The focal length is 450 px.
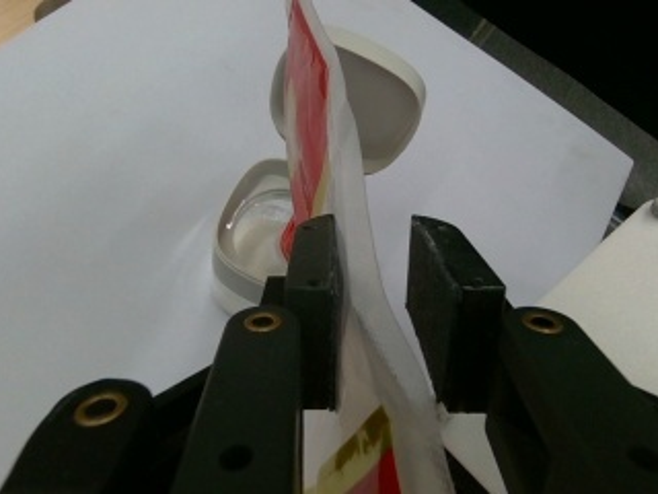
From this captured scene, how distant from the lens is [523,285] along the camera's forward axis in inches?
14.90

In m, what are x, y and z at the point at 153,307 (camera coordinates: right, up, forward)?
(-0.120, -0.042, 0.305)

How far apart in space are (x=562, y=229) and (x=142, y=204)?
360mm

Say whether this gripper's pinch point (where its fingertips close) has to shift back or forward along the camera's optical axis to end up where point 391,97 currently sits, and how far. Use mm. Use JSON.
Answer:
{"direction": "forward", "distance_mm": 92}

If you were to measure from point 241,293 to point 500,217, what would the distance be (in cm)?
25.7

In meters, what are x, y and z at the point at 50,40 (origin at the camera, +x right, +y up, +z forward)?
(-0.226, 0.168, 0.359)

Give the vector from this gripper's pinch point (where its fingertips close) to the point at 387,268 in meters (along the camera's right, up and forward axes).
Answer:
(0.037, -0.015, 0.243)

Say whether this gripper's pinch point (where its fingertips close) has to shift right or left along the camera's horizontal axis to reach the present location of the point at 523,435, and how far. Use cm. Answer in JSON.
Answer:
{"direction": "right", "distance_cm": 2.2}

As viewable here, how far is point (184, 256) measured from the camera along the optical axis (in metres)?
0.322

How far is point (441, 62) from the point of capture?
0.444 meters

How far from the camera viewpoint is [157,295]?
0.308m

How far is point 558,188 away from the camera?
1.386ft

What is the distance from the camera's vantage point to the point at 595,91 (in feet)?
3.779

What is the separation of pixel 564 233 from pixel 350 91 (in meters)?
0.290

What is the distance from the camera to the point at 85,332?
290 mm

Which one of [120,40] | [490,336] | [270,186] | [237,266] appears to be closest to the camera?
[490,336]

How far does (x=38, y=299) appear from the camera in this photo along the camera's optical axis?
0.953ft

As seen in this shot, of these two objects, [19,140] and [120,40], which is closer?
[19,140]

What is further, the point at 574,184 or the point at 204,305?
the point at 574,184

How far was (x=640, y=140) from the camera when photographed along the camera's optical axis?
1398 mm

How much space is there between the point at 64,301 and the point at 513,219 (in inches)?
14.21

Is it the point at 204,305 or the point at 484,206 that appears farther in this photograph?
the point at 484,206

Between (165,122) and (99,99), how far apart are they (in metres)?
0.053

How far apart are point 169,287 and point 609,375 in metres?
0.292

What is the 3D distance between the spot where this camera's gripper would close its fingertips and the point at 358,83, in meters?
0.121

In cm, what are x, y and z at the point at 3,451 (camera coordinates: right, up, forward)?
(-19.0, -11.9, 25.8)

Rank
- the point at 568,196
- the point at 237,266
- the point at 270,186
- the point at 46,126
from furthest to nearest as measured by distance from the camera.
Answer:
the point at 568,196 > the point at 46,126 > the point at 270,186 > the point at 237,266
